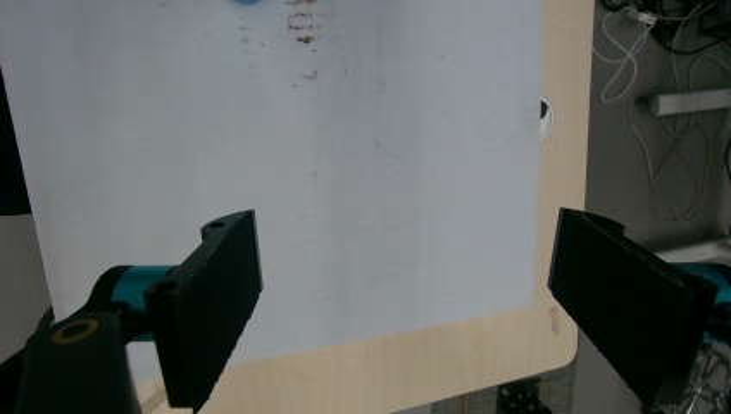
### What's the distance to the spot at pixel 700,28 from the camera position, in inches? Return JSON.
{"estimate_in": 53.8}

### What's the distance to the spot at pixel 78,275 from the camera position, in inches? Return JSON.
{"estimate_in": 12.8}

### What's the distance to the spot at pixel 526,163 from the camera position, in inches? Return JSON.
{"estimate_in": 17.1}

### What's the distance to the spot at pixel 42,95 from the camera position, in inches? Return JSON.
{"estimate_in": 11.6}

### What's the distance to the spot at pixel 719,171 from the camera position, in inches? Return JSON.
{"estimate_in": 59.8}

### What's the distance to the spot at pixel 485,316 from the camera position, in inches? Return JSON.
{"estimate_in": 18.8}

